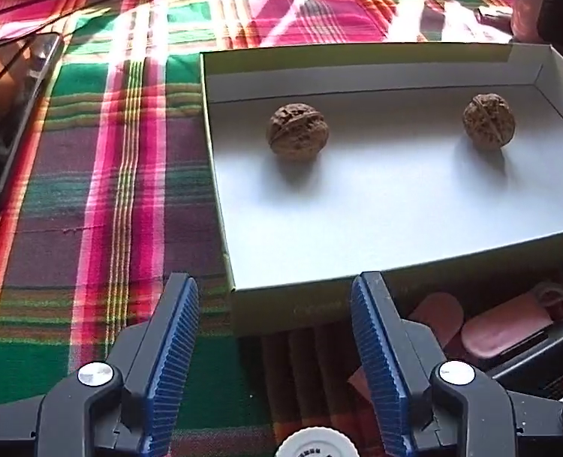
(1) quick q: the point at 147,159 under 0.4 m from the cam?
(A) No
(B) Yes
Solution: (B) Yes
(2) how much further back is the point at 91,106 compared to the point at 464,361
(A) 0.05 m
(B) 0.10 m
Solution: (B) 0.10 m
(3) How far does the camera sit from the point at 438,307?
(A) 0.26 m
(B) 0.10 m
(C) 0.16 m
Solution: (C) 0.16 m
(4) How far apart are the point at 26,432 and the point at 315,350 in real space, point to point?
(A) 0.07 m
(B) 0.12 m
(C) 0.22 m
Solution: (B) 0.12 m
